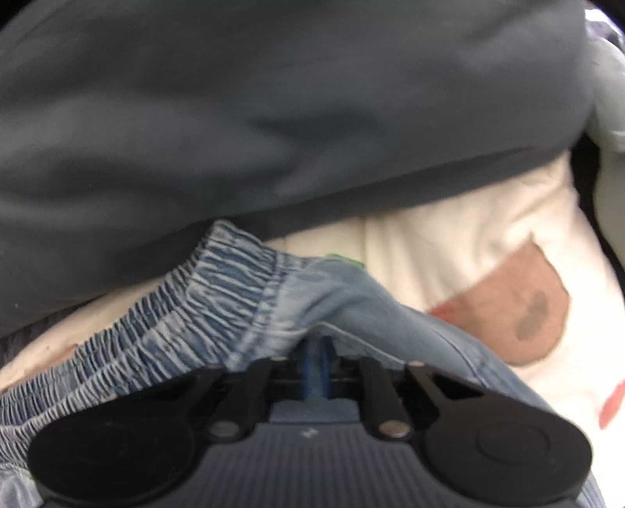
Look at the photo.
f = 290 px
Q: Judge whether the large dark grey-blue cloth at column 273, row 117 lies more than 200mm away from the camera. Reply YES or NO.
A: NO.
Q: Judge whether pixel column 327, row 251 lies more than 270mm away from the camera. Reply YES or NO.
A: NO.
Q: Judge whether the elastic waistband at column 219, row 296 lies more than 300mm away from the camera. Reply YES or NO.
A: NO.
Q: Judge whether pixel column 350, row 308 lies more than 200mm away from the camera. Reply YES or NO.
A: NO.
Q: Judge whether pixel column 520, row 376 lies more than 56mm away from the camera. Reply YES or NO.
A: YES.
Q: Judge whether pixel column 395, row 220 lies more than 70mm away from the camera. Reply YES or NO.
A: YES.
